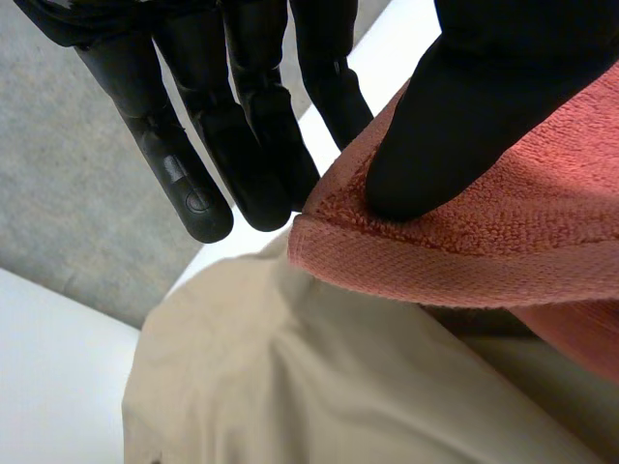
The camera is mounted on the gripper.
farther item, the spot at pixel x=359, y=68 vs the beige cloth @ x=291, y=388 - The spot at pixel x=359, y=68.
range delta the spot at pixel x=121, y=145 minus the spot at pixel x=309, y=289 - 0.36 m.
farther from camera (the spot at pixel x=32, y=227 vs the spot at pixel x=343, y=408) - The spot at pixel x=32, y=227.
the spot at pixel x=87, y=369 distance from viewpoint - 0.49 m.
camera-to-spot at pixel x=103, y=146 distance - 0.55 m.
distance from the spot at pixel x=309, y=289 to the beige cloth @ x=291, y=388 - 0.05 m.
